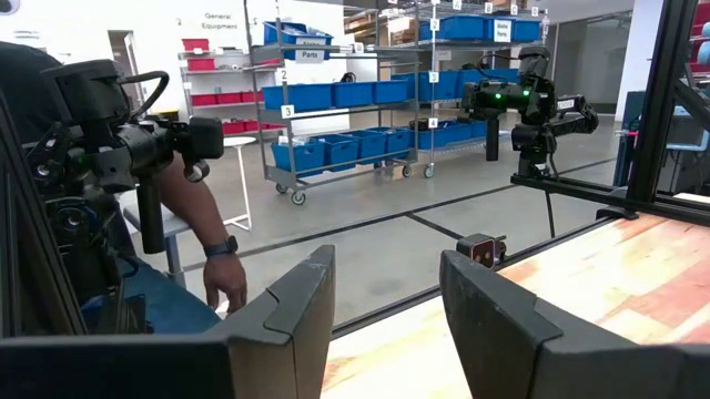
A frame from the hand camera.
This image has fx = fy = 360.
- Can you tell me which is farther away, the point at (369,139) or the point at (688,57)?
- Of the point at (369,139) and the point at (688,57), the one sitting further away is the point at (369,139).
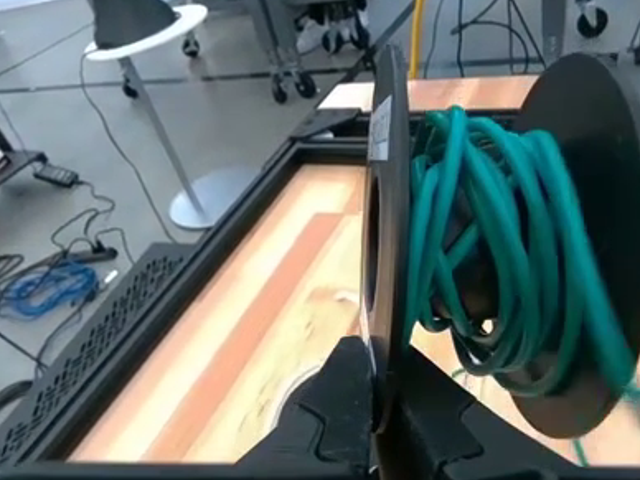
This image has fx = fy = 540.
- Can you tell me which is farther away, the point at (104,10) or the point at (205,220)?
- Of the point at (104,10) and the point at (205,220), the one sitting further away is the point at (205,220).
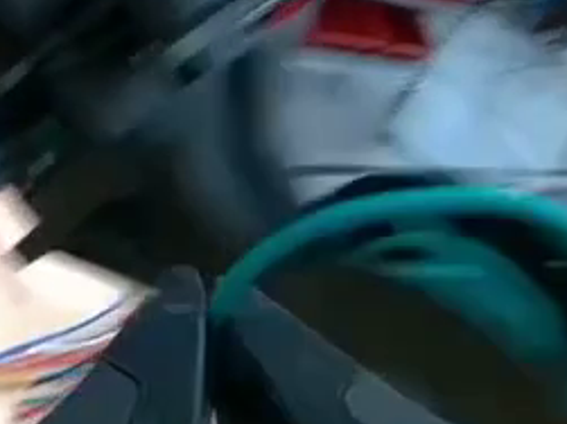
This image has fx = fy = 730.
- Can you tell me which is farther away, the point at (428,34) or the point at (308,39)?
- Of the point at (428,34) and the point at (308,39), the one sitting further away is the point at (428,34).
